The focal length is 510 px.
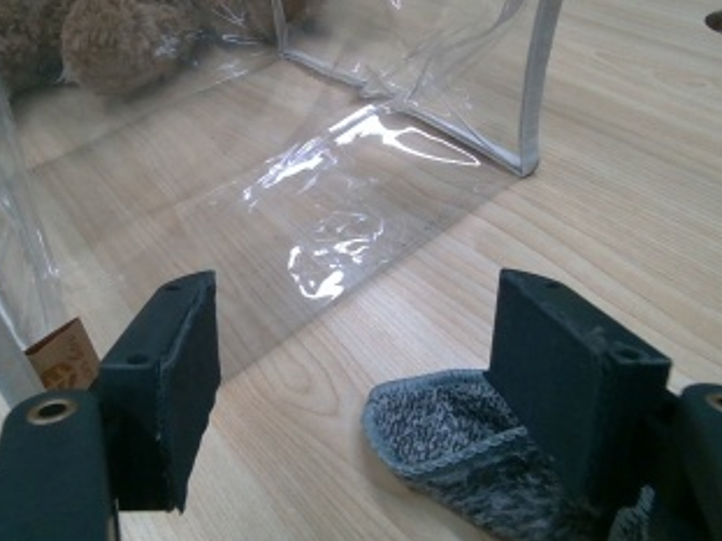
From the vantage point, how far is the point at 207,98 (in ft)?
1.064

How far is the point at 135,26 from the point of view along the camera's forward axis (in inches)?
11.39

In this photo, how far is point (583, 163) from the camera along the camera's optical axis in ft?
0.885

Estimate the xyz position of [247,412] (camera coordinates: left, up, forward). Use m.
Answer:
(0.041, -0.051, 0.178)

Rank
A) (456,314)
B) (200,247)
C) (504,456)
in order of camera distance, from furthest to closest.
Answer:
(200,247), (456,314), (504,456)

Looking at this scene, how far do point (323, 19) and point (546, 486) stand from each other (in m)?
0.371

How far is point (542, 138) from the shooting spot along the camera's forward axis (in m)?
0.286

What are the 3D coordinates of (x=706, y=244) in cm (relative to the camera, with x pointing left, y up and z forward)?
(-14.8, 1.1, 23.1)

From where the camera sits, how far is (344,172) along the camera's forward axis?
269 mm

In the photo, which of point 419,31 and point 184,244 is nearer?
point 184,244

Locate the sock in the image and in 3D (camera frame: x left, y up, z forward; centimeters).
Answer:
[465,453], at (-3.1, -5.4, 15.3)

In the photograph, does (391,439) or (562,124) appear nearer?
(391,439)

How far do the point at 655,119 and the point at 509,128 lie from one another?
0.264ft

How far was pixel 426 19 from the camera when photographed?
0.392m

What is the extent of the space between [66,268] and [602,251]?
243mm

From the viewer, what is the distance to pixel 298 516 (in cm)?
15.5

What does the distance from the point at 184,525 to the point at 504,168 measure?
219mm

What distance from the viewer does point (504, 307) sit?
3.92 inches
